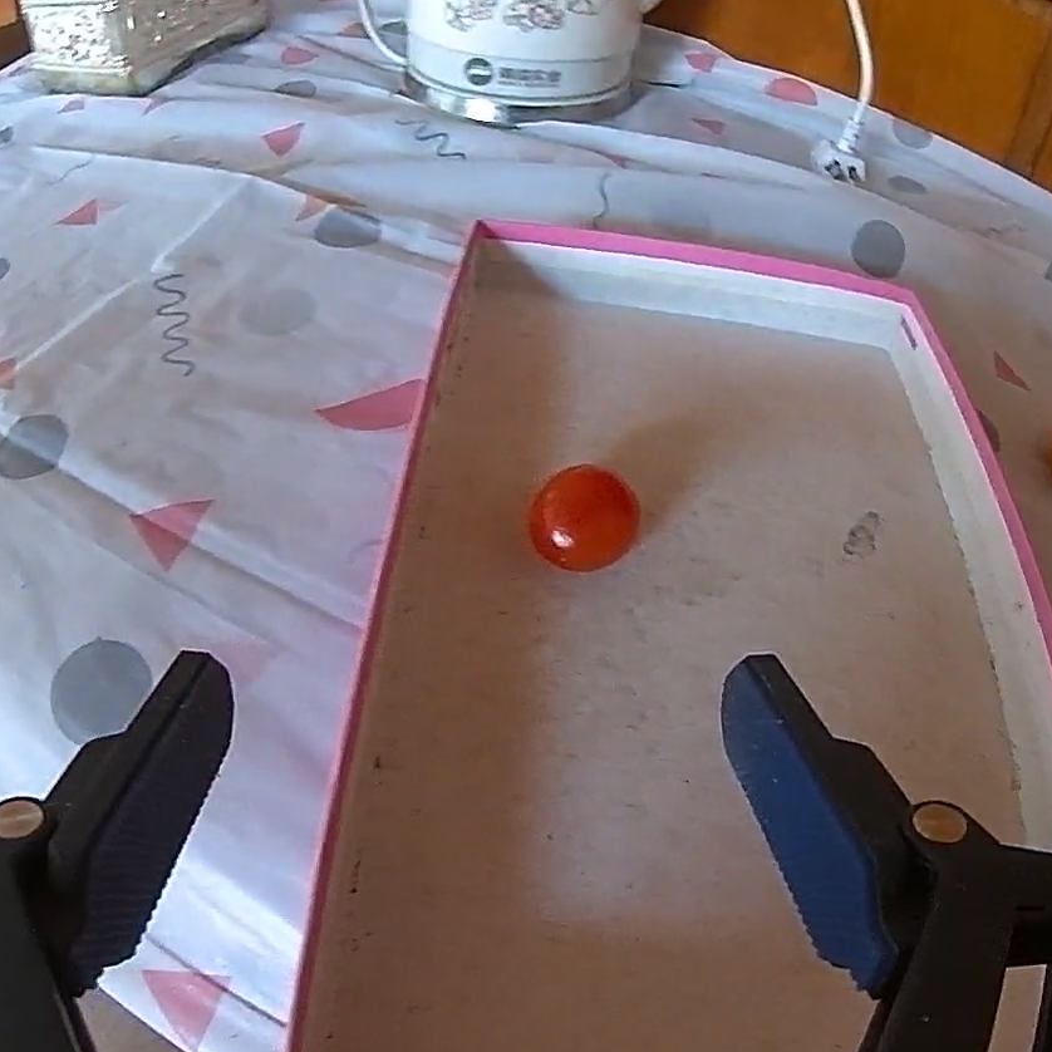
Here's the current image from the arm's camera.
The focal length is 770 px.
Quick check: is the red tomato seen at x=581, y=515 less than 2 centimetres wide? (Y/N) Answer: N
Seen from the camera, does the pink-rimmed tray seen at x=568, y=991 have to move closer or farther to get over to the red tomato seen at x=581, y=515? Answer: farther
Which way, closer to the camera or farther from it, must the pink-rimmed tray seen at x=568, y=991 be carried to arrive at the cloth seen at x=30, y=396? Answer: farther
